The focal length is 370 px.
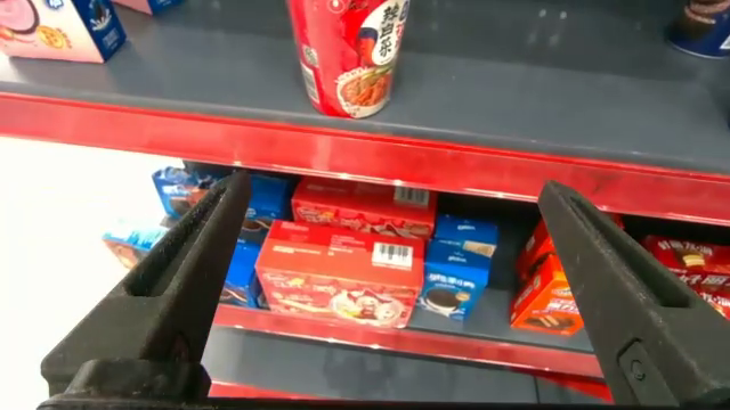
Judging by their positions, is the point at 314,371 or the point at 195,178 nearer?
the point at 195,178

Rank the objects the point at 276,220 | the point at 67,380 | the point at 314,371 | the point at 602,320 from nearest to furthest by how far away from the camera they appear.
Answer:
the point at 67,380 → the point at 602,320 → the point at 276,220 → the point at 314,371

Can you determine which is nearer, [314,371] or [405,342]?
[405,342]

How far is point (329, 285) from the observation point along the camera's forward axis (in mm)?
528

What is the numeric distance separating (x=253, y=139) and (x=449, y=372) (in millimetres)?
791

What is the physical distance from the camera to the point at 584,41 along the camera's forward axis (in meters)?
0.403

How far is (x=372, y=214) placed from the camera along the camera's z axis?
0.581 metres

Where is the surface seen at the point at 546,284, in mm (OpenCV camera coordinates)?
(254, 105, 529)

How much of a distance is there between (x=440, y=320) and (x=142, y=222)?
20.55 inches

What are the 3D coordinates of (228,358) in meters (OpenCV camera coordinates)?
(-0.339, 0.365, 0.916)

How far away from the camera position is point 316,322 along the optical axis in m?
0.634

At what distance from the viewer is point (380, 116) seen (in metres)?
0.316

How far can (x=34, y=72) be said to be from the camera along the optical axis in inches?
13.14

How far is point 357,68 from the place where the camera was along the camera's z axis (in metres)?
0.275

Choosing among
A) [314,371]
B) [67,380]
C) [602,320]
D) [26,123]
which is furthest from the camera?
[314,371]

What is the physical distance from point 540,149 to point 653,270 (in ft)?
0.779

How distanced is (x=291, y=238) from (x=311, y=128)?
0.273 metres

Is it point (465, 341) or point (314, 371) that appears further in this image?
point (314, 371)

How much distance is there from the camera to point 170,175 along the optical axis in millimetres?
668

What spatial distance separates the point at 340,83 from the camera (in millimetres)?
284

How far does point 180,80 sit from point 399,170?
0.697 feet

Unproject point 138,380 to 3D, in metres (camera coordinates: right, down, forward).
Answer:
(-0.039, 0.030, 0.064)

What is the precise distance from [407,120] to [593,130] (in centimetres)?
15.7
